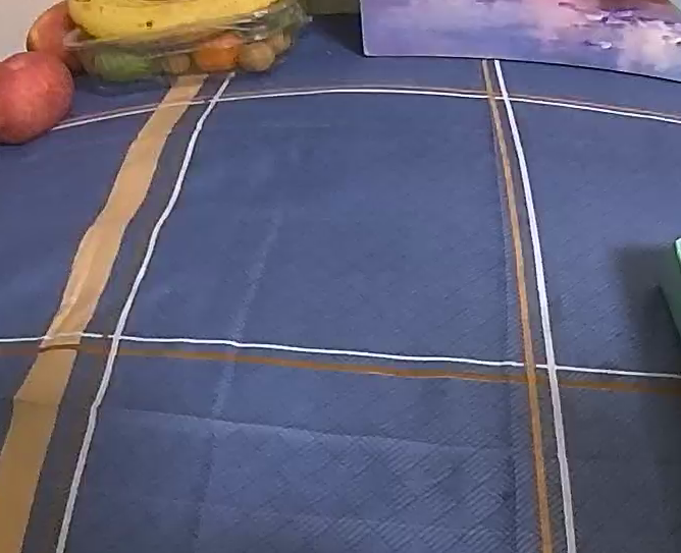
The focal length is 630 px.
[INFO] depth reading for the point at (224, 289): 0.299m
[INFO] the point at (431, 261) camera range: 0.301m
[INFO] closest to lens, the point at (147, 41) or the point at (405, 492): the point at (405, 492)
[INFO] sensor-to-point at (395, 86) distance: 0.426m
